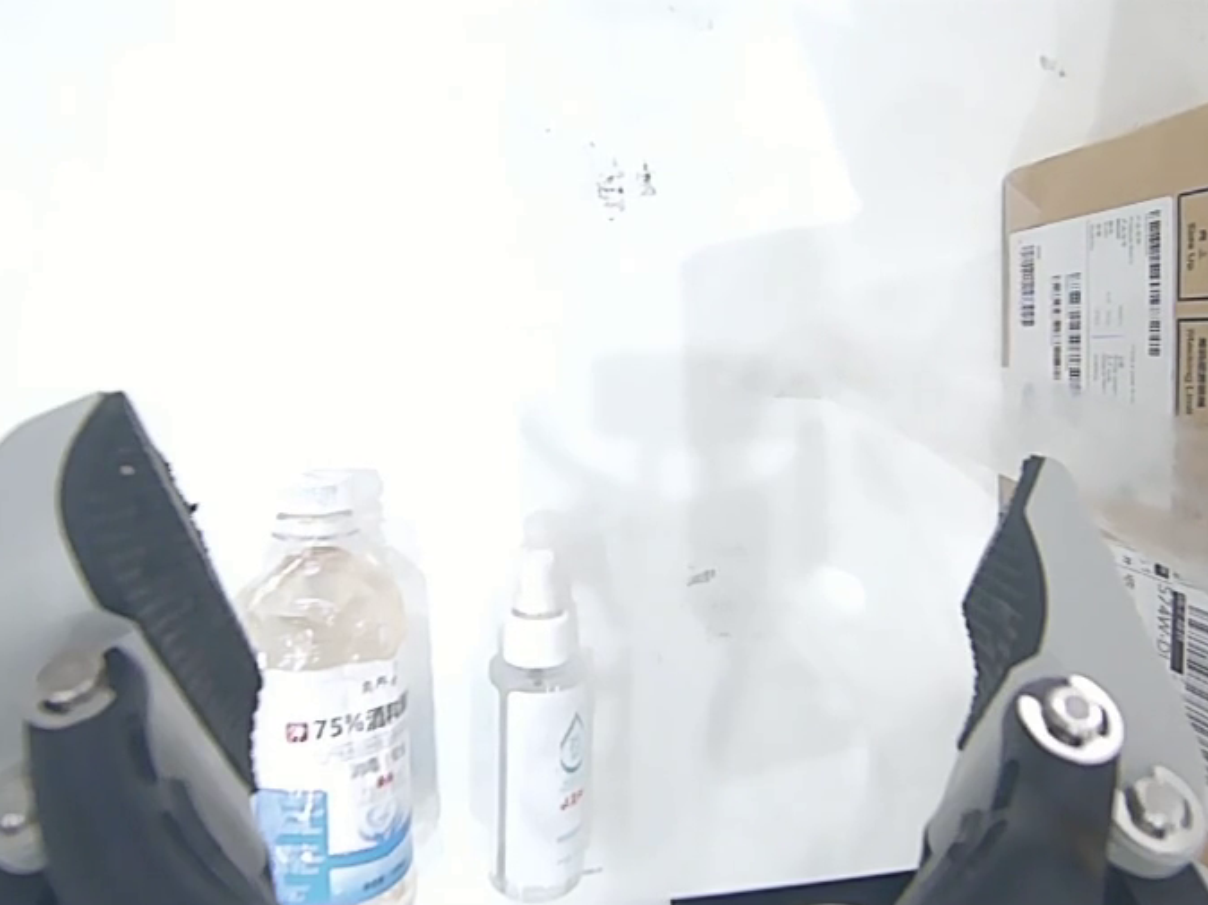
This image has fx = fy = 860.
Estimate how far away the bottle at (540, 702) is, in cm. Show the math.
Physical size ≈ 14.2 cm
Endpoints: (539, 549), (543, 900)
Size in pixels = √((543 − 539)² + (900 − 549)²) = 351 px
Depth = focal length × physical size / size in pixels = 860 × 14.2 / 351 = 34.8 cm
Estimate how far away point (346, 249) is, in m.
0.342
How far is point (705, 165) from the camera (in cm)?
34.9
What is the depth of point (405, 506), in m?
0.356
